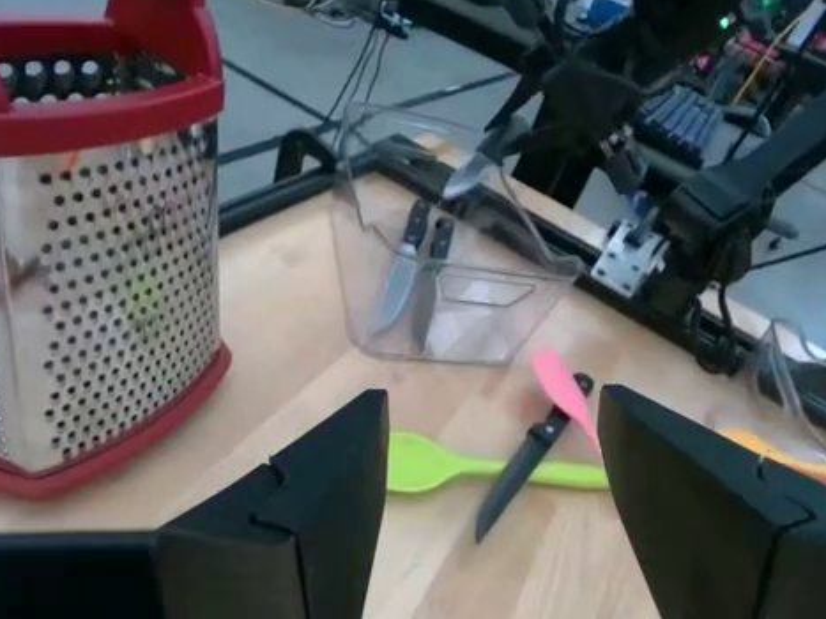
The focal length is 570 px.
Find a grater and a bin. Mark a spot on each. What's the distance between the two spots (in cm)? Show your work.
Grater: at (43, 248), depth ≈ 21.6 cm
Bin: at (432, 264), depth ≈ 37.8 cm
Gap in the image plane ≈ 14.7 cm
Depth gap = 37.8 - 21.6 = 16.2 cm
Straight-line distance = √(gap in the image plane² + depth gap²) = √(14.7² + 16.2²) = 21.9 cm
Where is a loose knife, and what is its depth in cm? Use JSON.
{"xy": [524, 469], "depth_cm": 38.2}
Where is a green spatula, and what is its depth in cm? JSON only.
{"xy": [471, 466], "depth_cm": 37.5}
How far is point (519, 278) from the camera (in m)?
0.410
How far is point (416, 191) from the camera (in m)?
0.674
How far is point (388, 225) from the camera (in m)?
0.603
